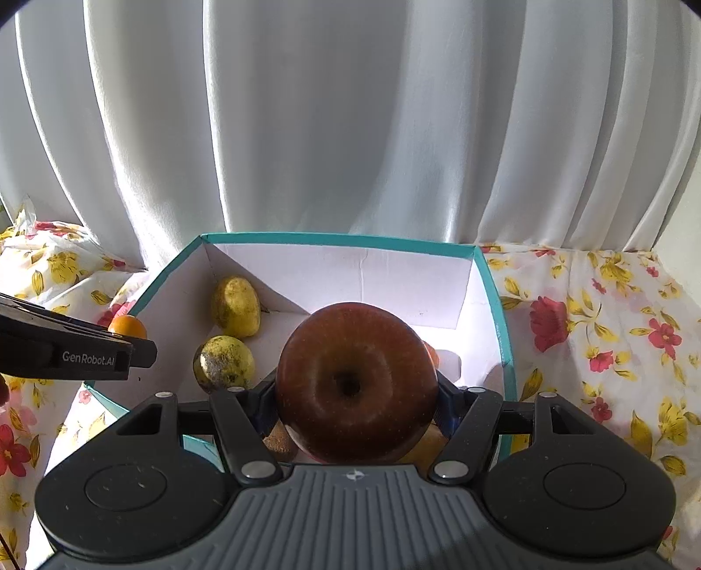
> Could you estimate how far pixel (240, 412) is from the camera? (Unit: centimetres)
About 7.8 cm.
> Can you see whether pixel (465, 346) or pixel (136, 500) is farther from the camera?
Pixel (465, 346).
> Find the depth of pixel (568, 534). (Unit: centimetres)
About 3.3 cm.
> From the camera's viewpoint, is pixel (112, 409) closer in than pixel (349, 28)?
Yes.
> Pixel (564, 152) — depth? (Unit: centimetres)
About 32.5 cm.
